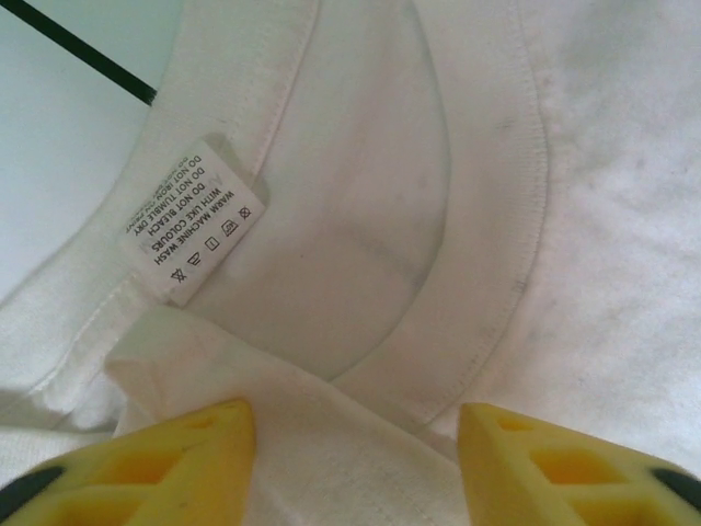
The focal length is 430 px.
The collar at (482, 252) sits 10.4cm from the camera.
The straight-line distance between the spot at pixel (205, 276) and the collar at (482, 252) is 6.6cm.
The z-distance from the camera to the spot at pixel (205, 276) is 10.0cm.
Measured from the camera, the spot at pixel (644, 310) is 10.7cm away.
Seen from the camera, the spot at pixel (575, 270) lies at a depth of 10.5cm.
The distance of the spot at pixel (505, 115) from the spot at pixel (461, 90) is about 1.2cm.
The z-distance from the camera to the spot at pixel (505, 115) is 10.4cm.
